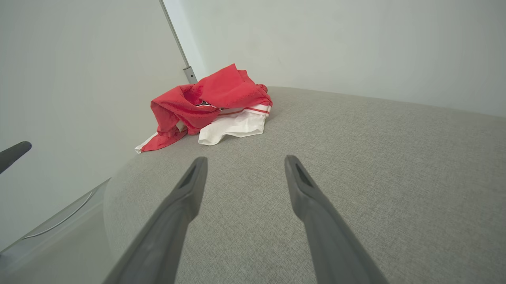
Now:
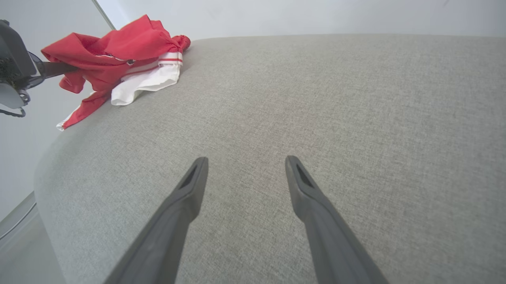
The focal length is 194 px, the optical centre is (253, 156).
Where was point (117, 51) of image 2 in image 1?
[211, 96]
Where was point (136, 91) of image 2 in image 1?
[223, 135]
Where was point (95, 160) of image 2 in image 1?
hidden
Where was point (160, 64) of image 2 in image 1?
[247, 111]
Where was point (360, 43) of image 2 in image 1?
[466, 125]
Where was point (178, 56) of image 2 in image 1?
[268, 109]
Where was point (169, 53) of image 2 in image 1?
[259, 105]
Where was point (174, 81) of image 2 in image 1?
[260, 131]
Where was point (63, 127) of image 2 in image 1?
[141, 150]
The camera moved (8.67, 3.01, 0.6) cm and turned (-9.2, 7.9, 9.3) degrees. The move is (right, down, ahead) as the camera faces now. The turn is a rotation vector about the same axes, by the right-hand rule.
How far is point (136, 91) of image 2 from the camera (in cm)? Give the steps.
Match in image 1: (223, 135)
Lens distortion: small
Corrected for the turn = (223, 135) rotated by (9.2, -7.9, -9.3) degrees = (188, 109)
Shift in x = 188 - 136 = 52 px
Pixels from centre = 188 - 253 = -65 px
Depth = (focal length · move right - pixels from centre · move ahead) / shift = (194 · 8.67 - (-65) · 0.6) / 52 = (1681.98 - (-39)) / 52 = 1720.98 / 52 = 33.1 cm
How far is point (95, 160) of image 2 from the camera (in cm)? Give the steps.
Match in image 1: hidden, so can't triangulate
Depth by eye ≈ 26.3 cm
